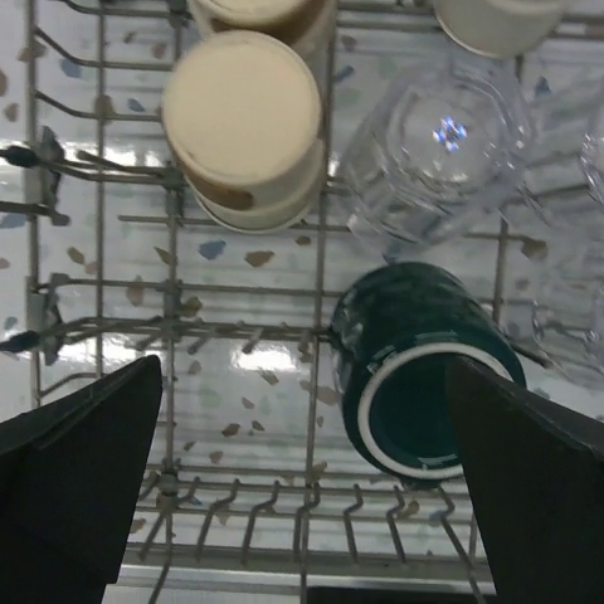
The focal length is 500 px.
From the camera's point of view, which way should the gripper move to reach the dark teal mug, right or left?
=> Right.
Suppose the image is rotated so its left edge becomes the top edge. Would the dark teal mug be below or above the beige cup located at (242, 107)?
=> Below.
